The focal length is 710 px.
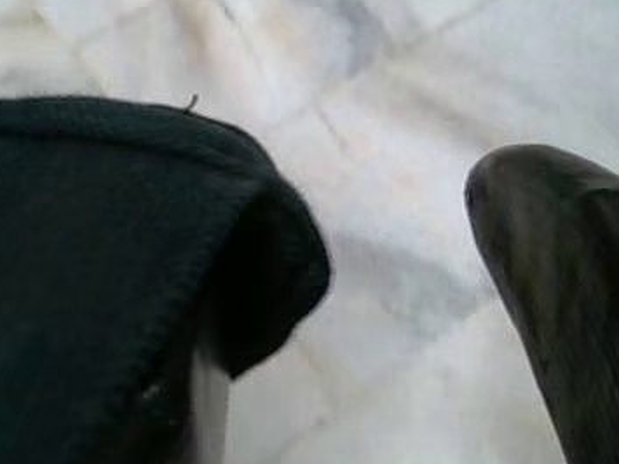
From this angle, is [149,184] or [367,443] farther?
[367,443]

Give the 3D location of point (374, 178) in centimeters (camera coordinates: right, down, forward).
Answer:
(7.1, -6.0, 79.1)

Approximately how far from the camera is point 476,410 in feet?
2.245

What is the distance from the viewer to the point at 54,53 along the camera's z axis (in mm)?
877

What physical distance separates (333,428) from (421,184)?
280 millimetres

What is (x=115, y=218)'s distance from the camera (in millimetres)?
68

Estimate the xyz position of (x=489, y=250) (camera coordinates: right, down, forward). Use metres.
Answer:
(0.026, 0.003, 0.106)

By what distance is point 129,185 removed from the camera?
0.231ft

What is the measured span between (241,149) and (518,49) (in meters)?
0.850

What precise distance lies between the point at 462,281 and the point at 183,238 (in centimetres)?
69.4

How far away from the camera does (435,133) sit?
814 mm

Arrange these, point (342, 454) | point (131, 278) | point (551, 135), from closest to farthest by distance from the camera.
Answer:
point (131, 278), point (342, 454), point (551, 135)

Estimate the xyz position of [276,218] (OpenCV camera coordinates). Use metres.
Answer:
(-0.004, -0.001, 0.076)

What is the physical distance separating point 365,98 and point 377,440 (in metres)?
0.388

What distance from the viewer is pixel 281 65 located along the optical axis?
2.814 ft

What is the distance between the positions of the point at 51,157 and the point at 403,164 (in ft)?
2.423

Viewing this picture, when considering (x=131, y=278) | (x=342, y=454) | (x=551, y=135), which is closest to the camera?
(x=131, y=278)

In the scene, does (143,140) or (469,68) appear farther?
(469,68)

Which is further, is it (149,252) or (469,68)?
(469,68)

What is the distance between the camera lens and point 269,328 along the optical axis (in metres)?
0.095

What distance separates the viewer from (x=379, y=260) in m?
0.750

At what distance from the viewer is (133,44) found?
879 millimetres
